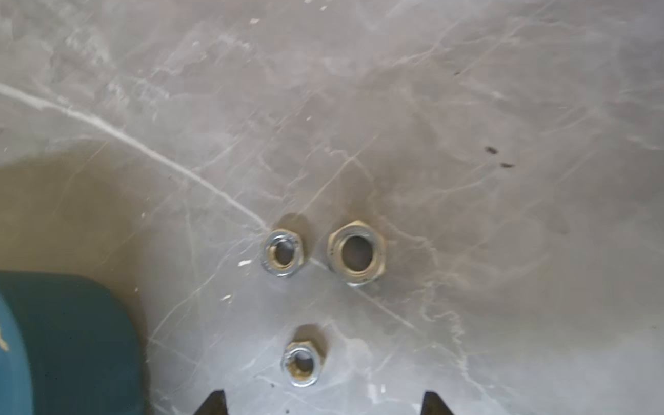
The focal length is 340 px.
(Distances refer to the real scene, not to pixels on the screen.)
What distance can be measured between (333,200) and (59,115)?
0.543 ft

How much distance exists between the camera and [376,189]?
0.161 meters

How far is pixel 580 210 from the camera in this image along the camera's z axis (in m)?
0.149

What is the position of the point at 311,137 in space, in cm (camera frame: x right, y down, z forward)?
(-1.0, -3.2, 16.8)

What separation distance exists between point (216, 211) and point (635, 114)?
18.8 cm

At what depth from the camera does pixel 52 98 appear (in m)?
0.192

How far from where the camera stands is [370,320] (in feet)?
0.502

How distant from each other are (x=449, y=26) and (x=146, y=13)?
0.163 meters

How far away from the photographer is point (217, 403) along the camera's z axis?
0.278 feet

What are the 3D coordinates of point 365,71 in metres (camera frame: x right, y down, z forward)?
(0.016, -0.061, 0.169)

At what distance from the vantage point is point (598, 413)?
13.9 cm

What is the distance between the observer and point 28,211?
0.185 m

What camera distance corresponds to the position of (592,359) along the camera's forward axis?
0.141 meters

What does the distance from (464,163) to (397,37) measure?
6.5cm

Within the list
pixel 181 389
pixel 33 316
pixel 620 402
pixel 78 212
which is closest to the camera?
pixel 33 316

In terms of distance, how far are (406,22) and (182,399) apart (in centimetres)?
19.9

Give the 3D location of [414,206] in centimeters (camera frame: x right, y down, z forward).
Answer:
(3.7, 0.0, 15.8)

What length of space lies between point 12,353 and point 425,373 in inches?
5.84

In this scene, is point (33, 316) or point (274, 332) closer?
point (33, 316)

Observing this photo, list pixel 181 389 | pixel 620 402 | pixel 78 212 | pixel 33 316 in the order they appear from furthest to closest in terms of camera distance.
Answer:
pixel 78 212 → pixel 181 389 → pixel 620 402 → pixel 33 316

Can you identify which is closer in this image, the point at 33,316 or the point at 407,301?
the point at 33,316

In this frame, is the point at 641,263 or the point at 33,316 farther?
the point at 641,263

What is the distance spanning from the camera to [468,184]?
0.156 metres
